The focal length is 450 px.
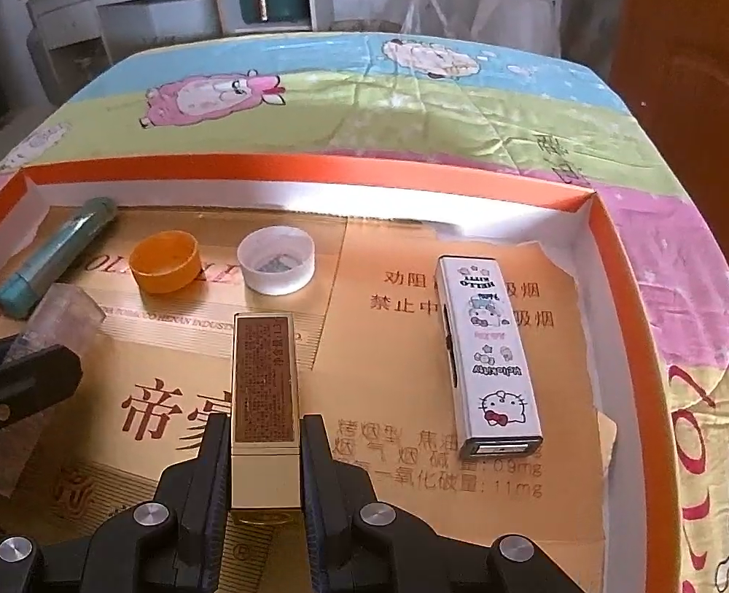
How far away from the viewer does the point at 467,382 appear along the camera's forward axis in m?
0.134

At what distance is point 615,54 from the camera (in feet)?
2.356

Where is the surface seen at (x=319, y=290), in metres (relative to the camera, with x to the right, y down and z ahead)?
(-0.017, -0.002, 0.173)

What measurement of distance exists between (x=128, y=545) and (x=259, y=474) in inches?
1.70

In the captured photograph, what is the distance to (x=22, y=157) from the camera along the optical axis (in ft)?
0.880

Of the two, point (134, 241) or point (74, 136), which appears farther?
point (74, 136)

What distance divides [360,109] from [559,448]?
240 mm

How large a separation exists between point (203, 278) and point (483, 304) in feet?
0.363

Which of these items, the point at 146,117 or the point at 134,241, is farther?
the point at 146,117

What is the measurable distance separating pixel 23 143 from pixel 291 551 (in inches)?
15.21

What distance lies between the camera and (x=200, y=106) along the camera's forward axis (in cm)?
30.2

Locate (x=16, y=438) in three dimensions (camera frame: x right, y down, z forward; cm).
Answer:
(-11.1, 4.7, 10.9)

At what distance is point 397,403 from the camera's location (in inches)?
5.59

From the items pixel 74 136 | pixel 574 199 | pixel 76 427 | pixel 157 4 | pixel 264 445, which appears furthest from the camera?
pixel 157 4

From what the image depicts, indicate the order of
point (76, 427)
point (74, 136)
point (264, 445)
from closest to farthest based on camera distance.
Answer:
1. point (264, 445)
2. point (76, 427)
3. point (74, 136)

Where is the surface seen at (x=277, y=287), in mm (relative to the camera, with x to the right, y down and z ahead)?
(-33, -3, 169)

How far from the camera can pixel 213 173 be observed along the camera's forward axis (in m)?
0.194

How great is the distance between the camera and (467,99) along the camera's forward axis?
1.015ft

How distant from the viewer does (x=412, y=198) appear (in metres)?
0.193

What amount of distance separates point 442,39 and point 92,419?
462 mm

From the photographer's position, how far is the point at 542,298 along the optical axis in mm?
174

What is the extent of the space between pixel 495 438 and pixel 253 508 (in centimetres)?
7.0

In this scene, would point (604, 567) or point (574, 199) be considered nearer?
point (604, 567)
